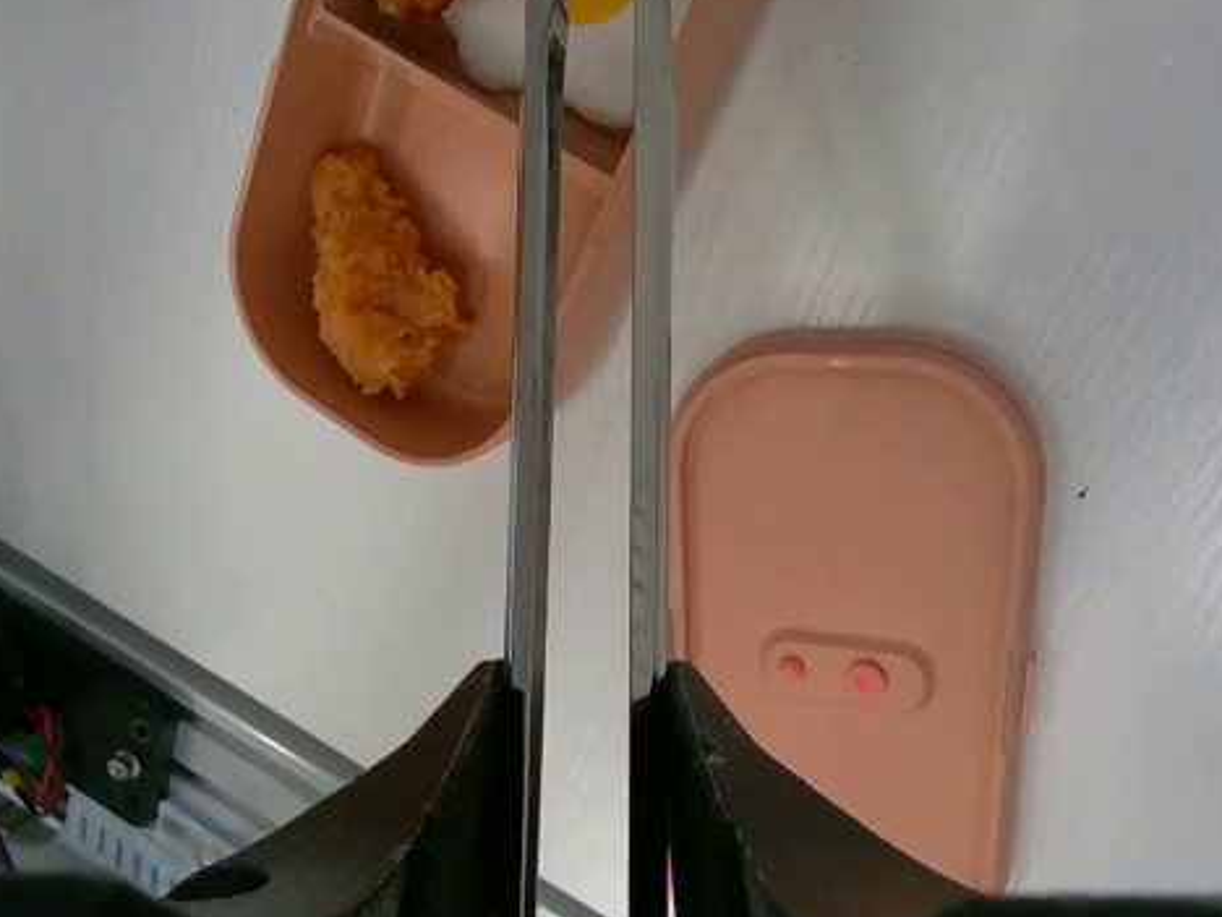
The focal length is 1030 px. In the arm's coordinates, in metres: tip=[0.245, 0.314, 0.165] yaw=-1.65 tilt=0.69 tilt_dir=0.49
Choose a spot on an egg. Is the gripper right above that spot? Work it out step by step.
Egg: at (484, 16)
Going straight down, the gripper lands at: (806, 464)
Offset right in the image ≈ -0.090 m
Offset up in the image ≈ 0.112 m
Image right, in the arm's axes = (cos(yaw), sin(yaw)) = (cos(-1.65), sin(-1.65)) = (-0.079, -0.997)
Image up, in the arm's axes = (-sin(yaw), cos(yaw)) = (0.997, -0.079)
Move = offset right * image right + offset up * image up = -0.090 * (-0.079, -0.997) + 0.112 * (0.997, -0.079) = (0.119, 0.081) m
Target = tip + move = (0.245, 0.314) + (0.119, 0.081) = (0.364, 0.395) m
Length of the move = sqrt(0.119^2 + 0.081^2) = 0.144 m
Lined up (within 0.02 m)? 0.144 >= 0.02, so no
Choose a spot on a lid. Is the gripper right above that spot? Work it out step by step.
Lid: at (860, 471)
Going straight down, the gripper lands at: (806, 464)
Offset right in the image ≈ 0.015 m
Offset up in the image ≈ -0.001 m
Image right, in the arm's axes = (cos(yaw), sin(yaw)) = (cos(-1.65), sin(-1.65)) = (-0.079, -0.997)
Image up, in the arm's axes = (-sin(yaw), cos(yaw)) = (0.997, -0.079)
Move = offset right * image right + offset up * image up = 0.015 * (-0.079, -0.997) + (-0.001) * (0.997, -0.079) = (-0.002, -0.015) m
Target = tip + move = (0.245, 0.314) + (-0.002, -0.015) = (0.243, 0.299) m
Length of the move = sqrt((-0.002)^2 + (-0.015)^2) = 0.015 m
Lined up (within 0.02 m)? 0.015 < 0.02, so yes
